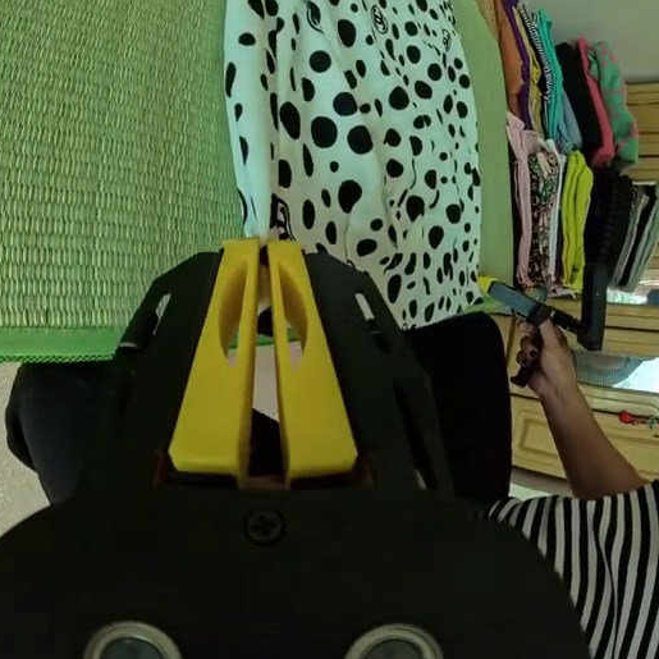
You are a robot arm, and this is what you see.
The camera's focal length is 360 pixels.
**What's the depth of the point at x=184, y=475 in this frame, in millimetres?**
65 mm.

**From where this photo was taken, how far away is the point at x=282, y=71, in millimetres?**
222 mm.

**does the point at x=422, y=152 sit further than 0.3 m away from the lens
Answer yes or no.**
Yes.

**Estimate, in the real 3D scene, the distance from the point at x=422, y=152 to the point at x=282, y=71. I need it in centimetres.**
24.8 cm.

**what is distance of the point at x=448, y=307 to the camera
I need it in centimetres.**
51.9 cm.

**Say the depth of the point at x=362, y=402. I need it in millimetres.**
79 mm.

